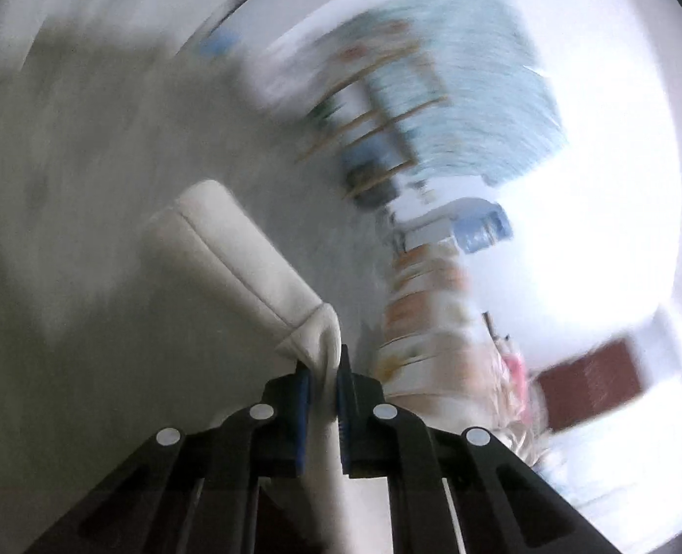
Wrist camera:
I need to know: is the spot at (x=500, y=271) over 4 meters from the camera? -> nope
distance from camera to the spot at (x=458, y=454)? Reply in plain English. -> That's 0.07 meters.
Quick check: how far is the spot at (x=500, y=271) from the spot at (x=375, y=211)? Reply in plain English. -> Looks like 1.10 meters.
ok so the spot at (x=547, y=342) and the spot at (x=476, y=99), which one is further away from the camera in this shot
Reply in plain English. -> I think the spot at (x=547, y=342).
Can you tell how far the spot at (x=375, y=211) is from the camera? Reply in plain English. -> The spot at (x=375, y=211) sits about 1.82 meters away.
